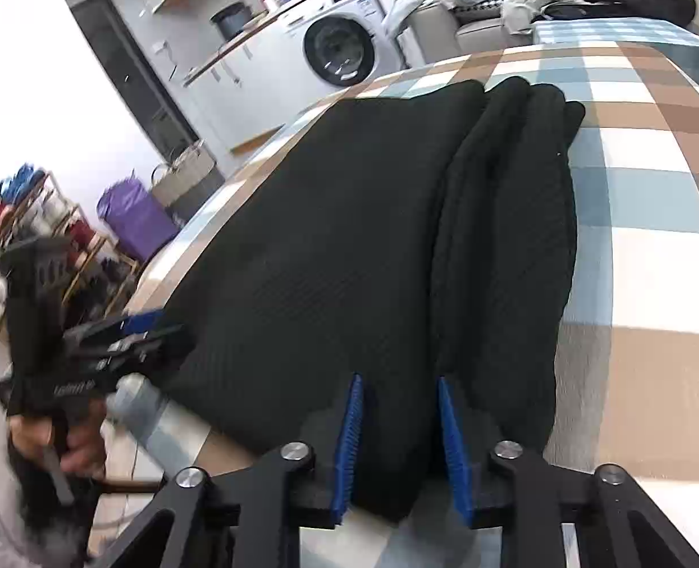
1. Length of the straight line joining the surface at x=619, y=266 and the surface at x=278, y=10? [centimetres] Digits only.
276
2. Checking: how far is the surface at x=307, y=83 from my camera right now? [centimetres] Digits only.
236
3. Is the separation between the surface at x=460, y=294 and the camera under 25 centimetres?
yes
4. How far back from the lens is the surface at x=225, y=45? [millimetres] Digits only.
2337
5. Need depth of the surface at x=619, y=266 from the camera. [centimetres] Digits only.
14
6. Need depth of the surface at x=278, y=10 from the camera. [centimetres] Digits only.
193
